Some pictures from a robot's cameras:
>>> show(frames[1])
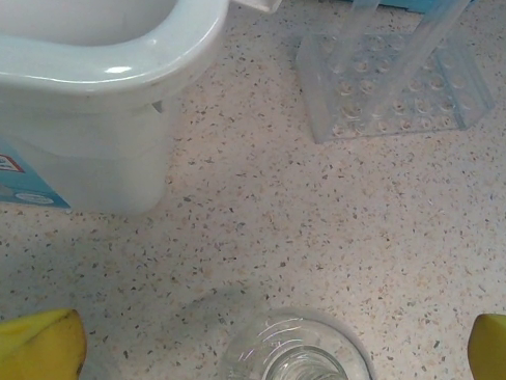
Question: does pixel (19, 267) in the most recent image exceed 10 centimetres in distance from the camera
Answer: yes

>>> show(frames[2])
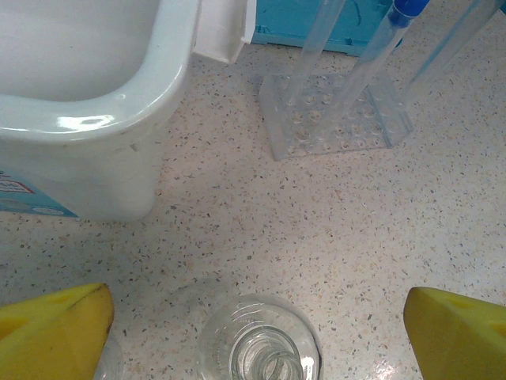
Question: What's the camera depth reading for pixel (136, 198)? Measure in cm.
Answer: Depth: 18.8 centimetres.

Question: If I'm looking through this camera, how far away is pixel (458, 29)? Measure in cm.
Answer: 40.9 centimetres or so.

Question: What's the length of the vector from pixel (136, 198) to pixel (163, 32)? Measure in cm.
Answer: About 11.4 centimetres.

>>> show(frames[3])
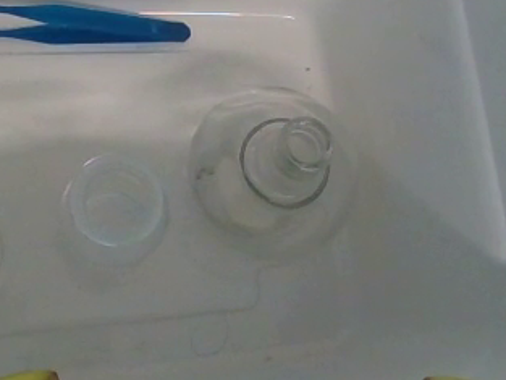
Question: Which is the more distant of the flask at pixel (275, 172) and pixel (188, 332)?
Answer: I think pixel (188, 332).

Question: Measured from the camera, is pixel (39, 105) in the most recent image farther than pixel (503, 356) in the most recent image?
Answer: yes

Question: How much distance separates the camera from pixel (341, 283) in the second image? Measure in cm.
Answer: 25.7 centimetres, roughly.

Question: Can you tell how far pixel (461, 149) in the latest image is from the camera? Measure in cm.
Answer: Close to 24.6 centimetres.

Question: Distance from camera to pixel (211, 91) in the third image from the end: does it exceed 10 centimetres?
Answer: yes

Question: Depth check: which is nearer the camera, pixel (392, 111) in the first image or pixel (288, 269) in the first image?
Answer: The nearer one is pixel (288, 269) in the first image.

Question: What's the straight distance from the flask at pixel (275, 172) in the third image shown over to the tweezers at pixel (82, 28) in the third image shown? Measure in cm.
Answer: ~13.2 centimetres

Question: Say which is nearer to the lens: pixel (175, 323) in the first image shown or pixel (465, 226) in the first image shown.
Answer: It looks like pixel (175, 323) in the first image shown is nearer.

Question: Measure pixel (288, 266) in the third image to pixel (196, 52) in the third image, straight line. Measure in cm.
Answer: Straight line: 12.3 centimetres.

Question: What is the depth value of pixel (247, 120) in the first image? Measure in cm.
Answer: It's roughly 29.3 centimetres from the lens.

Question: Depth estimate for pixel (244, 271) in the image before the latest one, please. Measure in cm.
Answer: I'd say 24.5 centimetres.

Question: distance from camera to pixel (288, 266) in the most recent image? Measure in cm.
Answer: Somewhere near 32.4 centimetres.

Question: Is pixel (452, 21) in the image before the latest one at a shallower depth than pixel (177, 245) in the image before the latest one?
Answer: no

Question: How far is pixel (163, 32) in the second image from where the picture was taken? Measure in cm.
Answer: 9.8 centimetres.

